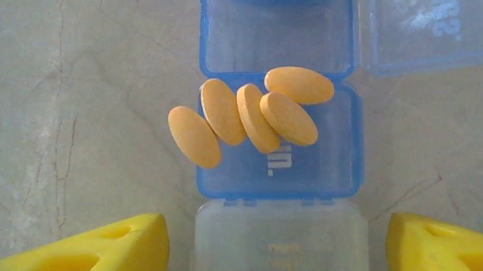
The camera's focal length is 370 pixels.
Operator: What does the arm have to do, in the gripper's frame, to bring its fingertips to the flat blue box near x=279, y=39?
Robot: 1 millimetre right / 38 millimetres up / 41 millimetres forward
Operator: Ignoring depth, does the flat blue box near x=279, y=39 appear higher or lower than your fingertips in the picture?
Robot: higher
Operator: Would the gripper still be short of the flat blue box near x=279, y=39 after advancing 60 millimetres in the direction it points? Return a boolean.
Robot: false
